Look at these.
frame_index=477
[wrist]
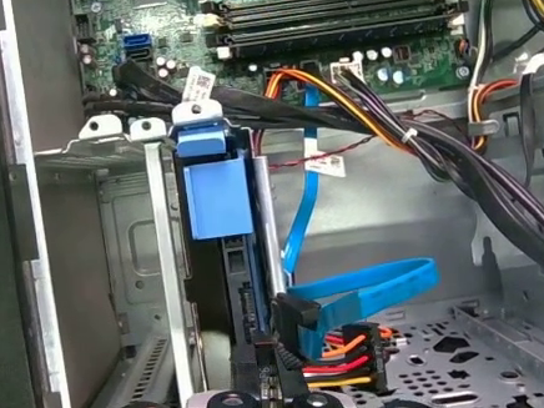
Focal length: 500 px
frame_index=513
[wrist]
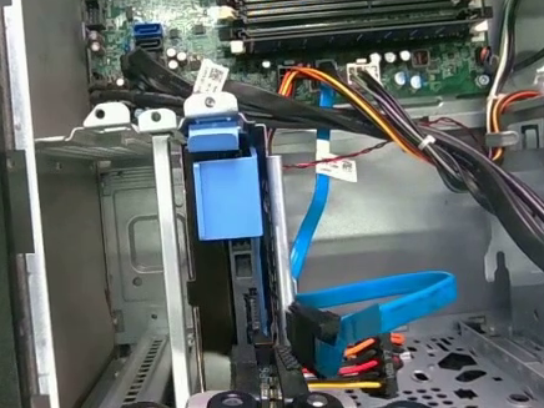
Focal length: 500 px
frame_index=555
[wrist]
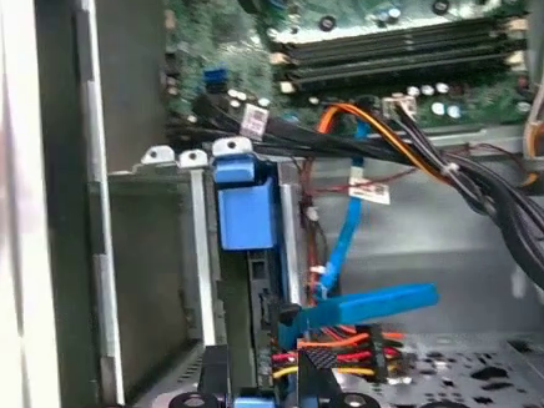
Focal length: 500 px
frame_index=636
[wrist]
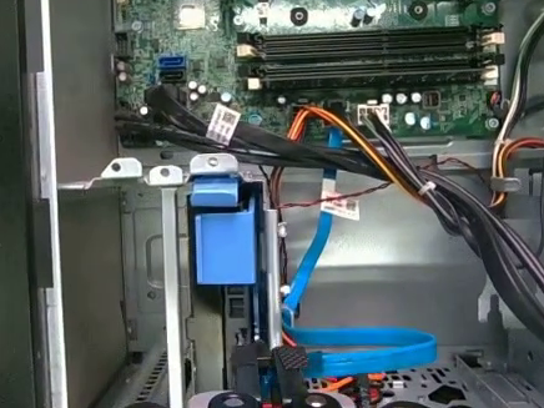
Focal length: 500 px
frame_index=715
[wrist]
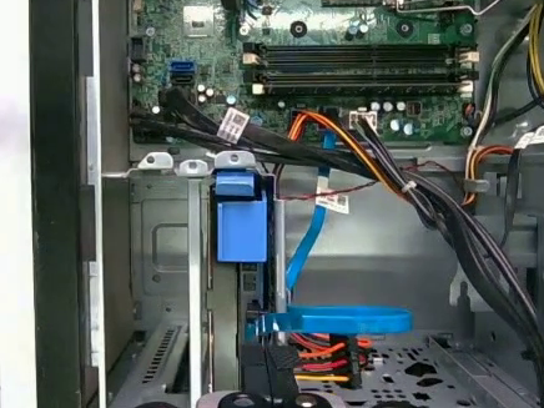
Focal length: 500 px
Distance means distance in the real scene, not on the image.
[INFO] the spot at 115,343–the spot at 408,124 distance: 24.1 cm
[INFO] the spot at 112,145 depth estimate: 29.1 cm
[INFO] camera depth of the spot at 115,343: 30.1 cm
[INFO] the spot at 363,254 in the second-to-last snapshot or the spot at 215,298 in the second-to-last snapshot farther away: the spot at 363,254 in the second-to-last snapshot
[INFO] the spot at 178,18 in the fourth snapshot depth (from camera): 31.1 cm
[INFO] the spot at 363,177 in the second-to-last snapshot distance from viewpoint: 28.2 cm
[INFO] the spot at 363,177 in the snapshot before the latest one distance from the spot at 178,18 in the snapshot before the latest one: 15.6 cm
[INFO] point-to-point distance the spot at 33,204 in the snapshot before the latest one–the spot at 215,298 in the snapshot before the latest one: 7.4 cm
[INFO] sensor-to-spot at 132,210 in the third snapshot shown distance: 28.5 cm
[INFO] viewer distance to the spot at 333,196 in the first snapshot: 33.5 cm
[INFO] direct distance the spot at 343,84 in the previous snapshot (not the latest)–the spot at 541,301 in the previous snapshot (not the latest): 15.7 cm
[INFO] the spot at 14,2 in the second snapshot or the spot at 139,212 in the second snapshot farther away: the spot at 139,212 in the second snapshot
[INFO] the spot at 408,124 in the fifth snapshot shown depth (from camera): 34.8 cm
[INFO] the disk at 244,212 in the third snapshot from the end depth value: 21.2 cm
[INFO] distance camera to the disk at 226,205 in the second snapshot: 16.1 cm
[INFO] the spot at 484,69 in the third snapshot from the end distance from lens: 32.7 cm
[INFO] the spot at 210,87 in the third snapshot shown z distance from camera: 35.1 cm
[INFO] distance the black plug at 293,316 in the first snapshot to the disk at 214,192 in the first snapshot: 5.7 cm
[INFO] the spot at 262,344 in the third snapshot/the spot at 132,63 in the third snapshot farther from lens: the spot at 132,63 in the third snapshot
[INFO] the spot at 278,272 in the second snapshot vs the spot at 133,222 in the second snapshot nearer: the spot at 278,272 in the second snapshot
